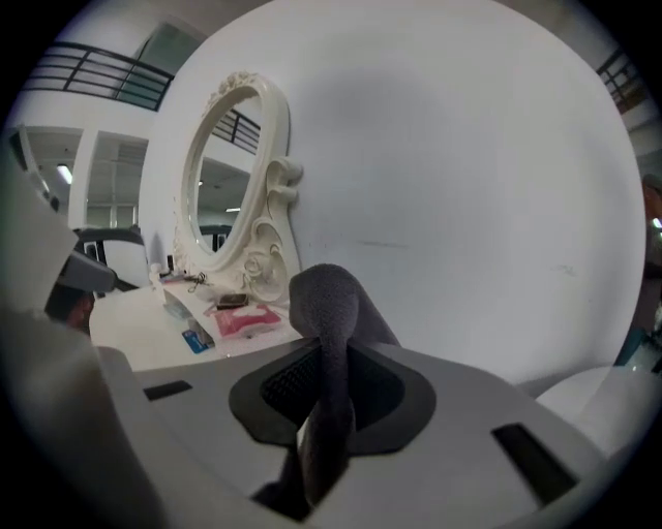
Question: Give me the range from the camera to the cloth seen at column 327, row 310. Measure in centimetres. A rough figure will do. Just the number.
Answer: 10

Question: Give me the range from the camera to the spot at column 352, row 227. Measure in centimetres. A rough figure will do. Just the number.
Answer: 28

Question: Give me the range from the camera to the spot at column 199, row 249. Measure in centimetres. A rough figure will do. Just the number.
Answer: 43

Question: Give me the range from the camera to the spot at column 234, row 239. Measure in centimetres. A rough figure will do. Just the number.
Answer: 33

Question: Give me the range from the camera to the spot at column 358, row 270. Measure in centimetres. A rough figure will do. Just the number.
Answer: 29

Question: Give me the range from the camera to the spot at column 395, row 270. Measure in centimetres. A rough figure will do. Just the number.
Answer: 27

